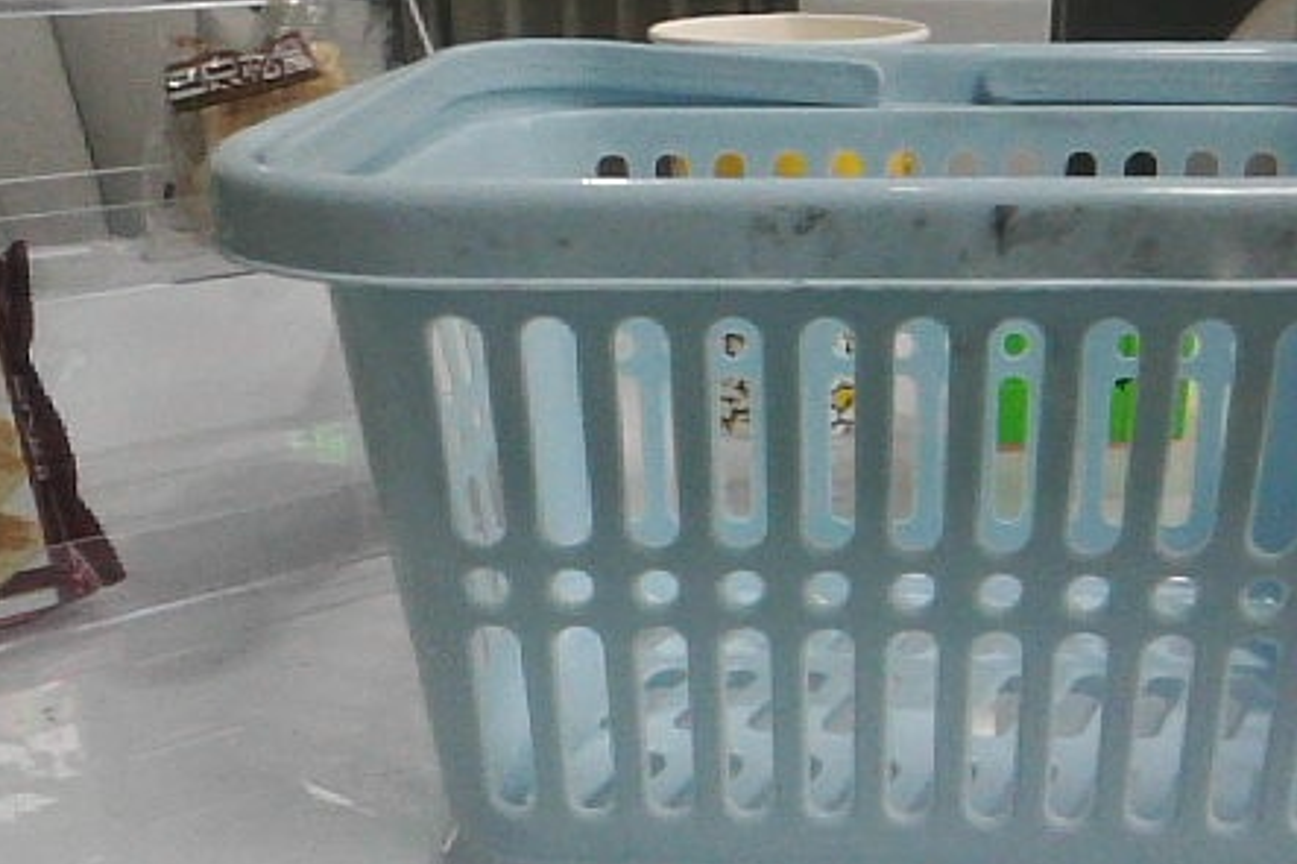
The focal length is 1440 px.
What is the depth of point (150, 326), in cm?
82.7
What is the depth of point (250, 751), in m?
0.425
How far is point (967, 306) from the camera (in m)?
0.286
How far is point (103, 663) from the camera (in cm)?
47.2
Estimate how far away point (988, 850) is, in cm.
34.8
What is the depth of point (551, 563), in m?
0.317
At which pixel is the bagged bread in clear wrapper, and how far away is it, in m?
(218, 86), 0.544 m
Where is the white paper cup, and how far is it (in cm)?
(774, 27), 68.1 cm
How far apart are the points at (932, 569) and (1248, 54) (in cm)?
24.5
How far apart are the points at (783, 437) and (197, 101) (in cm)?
36.1
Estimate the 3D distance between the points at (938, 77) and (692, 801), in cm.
25.4
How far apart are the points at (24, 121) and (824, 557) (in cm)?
156.2
